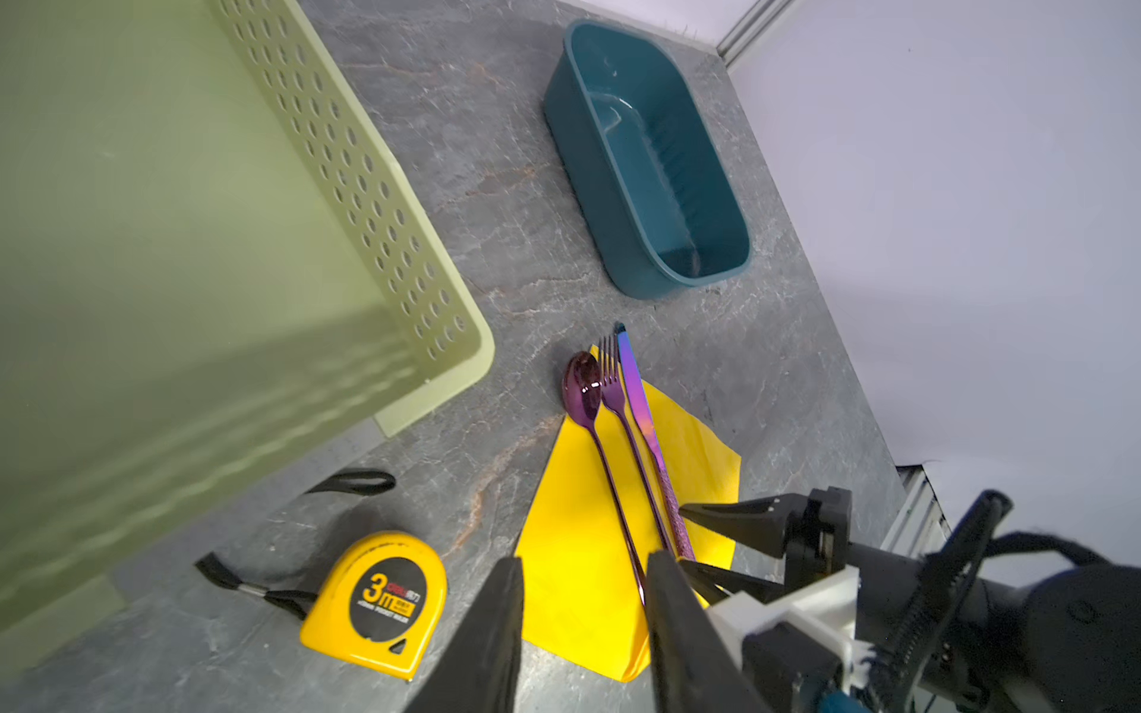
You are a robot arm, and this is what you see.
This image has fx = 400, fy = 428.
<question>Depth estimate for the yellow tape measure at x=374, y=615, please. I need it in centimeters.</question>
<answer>19.2 centimeters</answer>
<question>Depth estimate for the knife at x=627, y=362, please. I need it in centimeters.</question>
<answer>35.4 centimeters</answer>
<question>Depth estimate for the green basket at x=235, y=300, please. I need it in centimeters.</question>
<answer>21.5 centimeters</answer>
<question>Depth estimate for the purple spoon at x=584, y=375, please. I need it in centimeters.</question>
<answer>30.3 centimeters</answer>
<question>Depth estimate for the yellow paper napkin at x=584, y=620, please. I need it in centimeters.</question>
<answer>27.0 centimeters</answer>
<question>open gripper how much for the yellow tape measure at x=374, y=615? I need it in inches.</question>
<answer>2.3 inches</answer>
